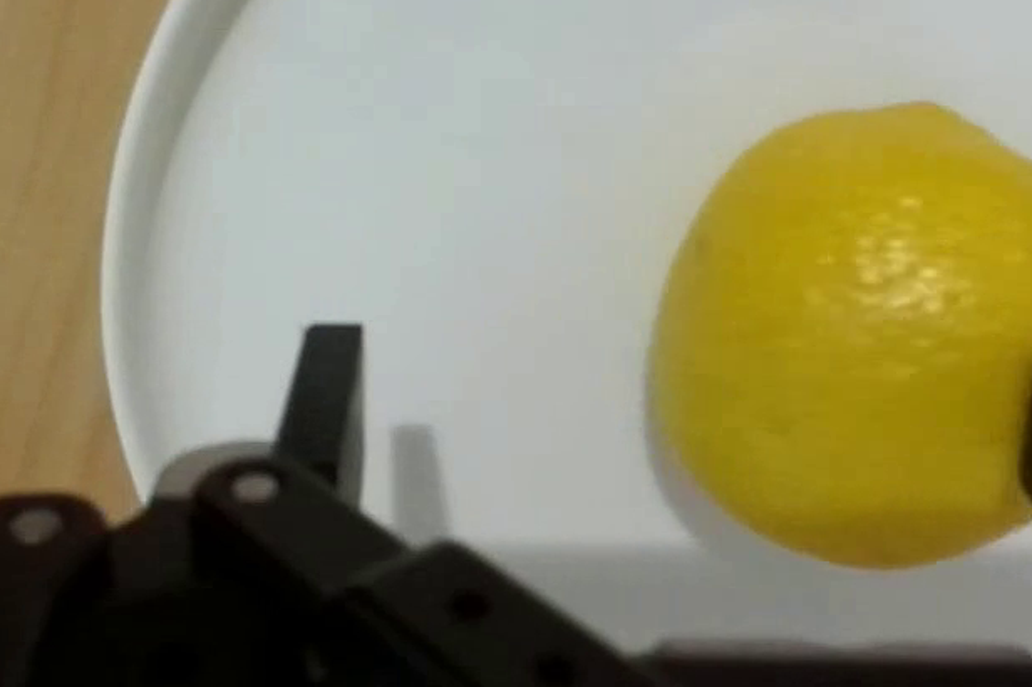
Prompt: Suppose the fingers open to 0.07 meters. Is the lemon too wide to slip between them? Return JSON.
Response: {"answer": false}

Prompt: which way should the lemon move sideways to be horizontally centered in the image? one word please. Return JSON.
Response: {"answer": "left"}

